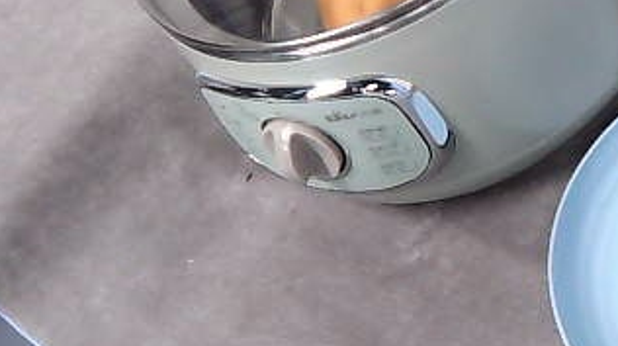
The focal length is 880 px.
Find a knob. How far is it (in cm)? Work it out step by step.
Position in the image: (308, 153)
Opposite edges: (262, 137), (345, 168)
Size in the image = √((345 − 262)² + (168 − 137)²) = 89 px
Actual size ≈ 3.9 cm
Distance = focal length × actual size ÷ size in the image = 880 × 3.9 ÷ 89 = 38.6 cm
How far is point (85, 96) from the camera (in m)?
0.62
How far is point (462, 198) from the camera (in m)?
0.45
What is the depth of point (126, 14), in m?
0.64
